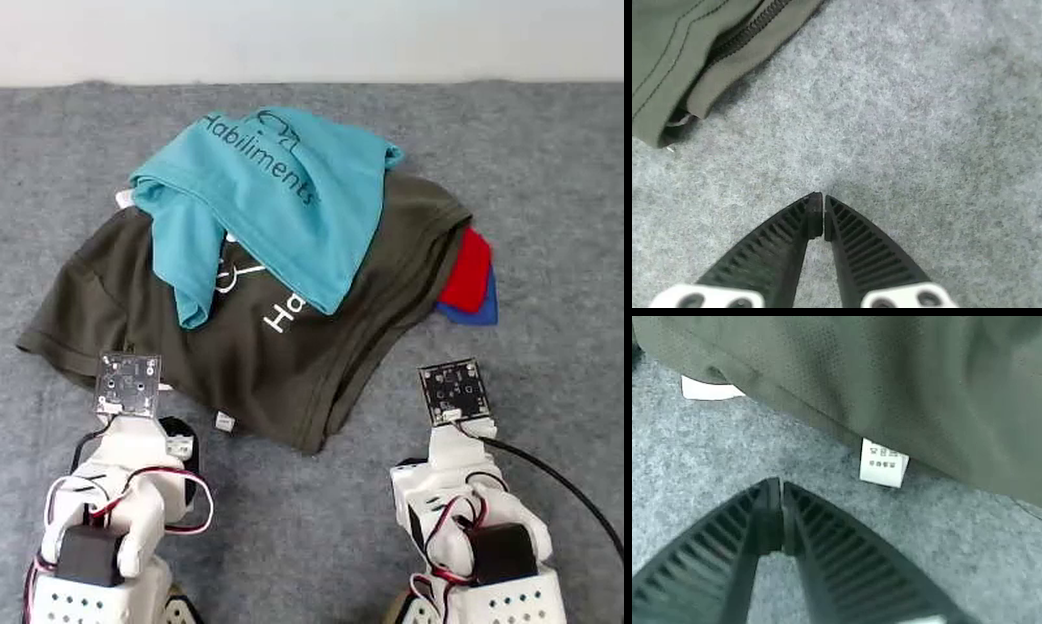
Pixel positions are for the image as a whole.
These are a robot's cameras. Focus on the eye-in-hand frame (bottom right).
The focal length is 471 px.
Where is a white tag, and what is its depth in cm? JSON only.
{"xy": [883, 462], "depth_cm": 15.6}
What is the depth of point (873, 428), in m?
0.151
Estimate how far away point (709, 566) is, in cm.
9.6
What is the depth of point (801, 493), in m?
0.127
